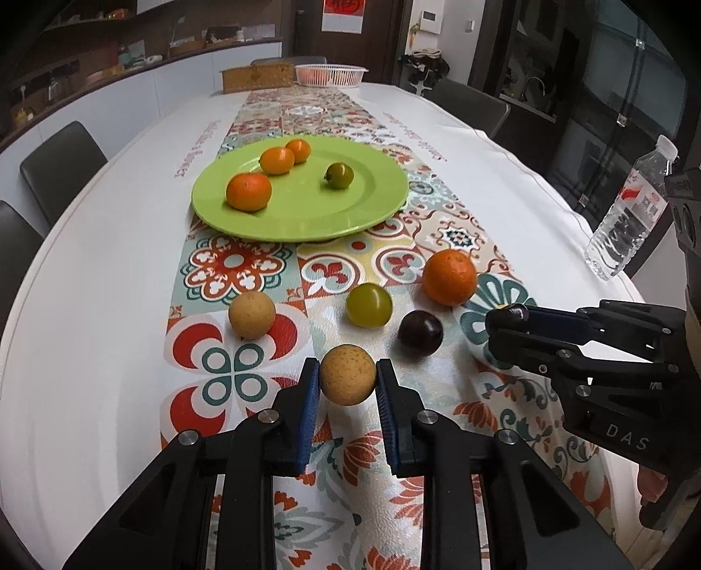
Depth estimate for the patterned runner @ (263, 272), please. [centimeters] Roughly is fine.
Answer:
In this image, the depth of the patterned runner @ (263, 272) is roughly 19 cm.
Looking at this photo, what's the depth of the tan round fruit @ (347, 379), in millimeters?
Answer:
The distance between the lens and the tan round fruit @ (347, 379) is 106 mm.
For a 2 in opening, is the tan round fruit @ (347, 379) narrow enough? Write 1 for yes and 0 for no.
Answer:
1
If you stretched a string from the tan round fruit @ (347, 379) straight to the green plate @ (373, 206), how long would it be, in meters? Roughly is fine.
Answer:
distance from the tan round fruit @ (347, 379) to the green plate @ (373, 206) is roughly 0.16 m
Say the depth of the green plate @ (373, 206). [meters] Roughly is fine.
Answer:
In this image, the depth of the green plate @ (373, 206) is roughly 0.22 m.
